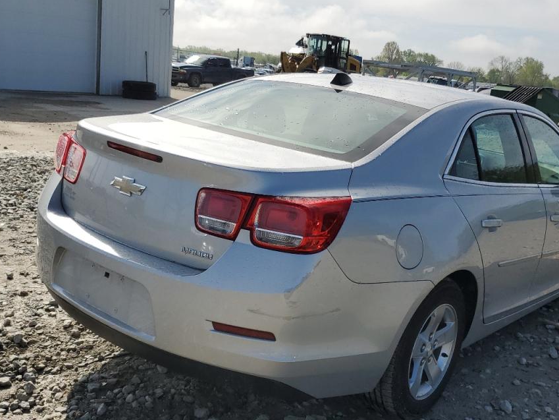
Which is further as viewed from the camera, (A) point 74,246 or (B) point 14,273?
(B) point 14,273

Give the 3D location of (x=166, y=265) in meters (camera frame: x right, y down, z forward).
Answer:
(-0.46, 0.23, 2.67)

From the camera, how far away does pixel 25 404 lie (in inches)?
122

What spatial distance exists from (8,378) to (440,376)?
223cm

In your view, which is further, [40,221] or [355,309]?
[40,221]

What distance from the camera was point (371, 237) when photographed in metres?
2.70

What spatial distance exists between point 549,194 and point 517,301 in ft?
2.42

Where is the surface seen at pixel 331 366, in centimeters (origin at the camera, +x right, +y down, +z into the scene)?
(22, 65, 268)

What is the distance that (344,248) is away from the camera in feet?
8.50

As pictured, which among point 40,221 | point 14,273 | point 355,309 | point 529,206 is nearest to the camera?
point 355,309

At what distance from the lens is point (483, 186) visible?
3.50 metres

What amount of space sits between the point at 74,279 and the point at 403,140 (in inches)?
65.3

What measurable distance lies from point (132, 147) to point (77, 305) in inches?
29.8

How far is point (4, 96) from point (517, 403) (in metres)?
18.6

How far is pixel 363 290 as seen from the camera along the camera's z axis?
2683 millimetres

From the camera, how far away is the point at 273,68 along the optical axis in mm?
56219

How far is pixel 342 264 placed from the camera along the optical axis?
2.59 metres

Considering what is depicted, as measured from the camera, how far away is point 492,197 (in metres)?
3.53

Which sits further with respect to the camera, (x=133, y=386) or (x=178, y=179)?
(x=133, y=386)

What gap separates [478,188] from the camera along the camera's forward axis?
3.45 metres

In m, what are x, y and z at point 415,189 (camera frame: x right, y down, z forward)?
(0.62, -0.09, 3.00)

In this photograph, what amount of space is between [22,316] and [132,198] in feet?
5.47

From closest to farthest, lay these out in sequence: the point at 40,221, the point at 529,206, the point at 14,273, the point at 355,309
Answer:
1. the point at 355,309
2. the point at 40,221
3. the point at 529,206
4. the point at 14,273
